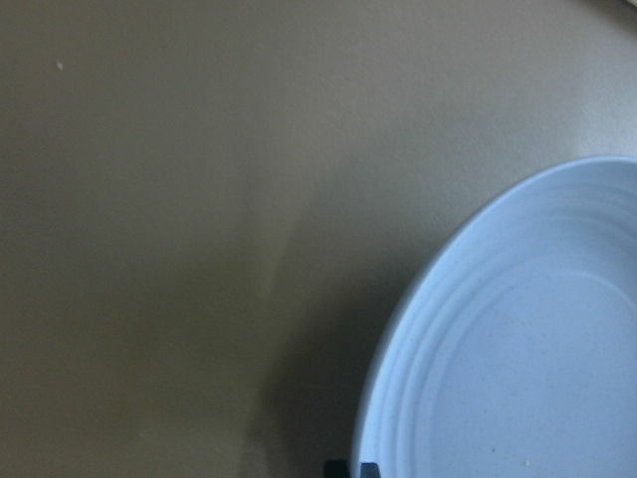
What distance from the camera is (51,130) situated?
0.488ft

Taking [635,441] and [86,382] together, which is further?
[635,441]

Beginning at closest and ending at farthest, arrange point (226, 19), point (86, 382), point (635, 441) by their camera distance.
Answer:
1. point (86, 382)
2. point (226, 19)
3. point (635, 441)

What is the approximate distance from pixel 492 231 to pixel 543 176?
2.7 centimetres

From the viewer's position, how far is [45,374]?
144 millimetres

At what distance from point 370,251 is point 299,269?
31mm

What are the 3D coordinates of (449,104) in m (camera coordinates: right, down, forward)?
(0.056, -0.060, 0.200)

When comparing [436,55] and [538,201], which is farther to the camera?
[436,55]

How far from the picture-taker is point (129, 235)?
0.155 meters

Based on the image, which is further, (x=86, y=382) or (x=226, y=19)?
(x=226, y=19)

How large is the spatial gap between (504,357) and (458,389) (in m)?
0.026

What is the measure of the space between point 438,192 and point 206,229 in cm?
9.7

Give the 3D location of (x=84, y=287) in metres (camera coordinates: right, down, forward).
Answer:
(-0.076, 0.015, 0.149)

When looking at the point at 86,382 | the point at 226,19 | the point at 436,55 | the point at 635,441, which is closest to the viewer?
the point at 86,382

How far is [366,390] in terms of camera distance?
157 mm

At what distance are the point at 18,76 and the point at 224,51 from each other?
0.067m

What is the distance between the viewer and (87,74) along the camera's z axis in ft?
0.505

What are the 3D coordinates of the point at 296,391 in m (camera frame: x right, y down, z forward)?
(-0.008, 0.055, 0.170)

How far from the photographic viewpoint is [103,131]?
15.4cm

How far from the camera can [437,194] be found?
0.195 meters

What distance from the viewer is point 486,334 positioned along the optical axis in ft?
0.626

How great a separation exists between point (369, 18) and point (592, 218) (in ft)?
0.414

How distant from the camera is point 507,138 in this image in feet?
0.688
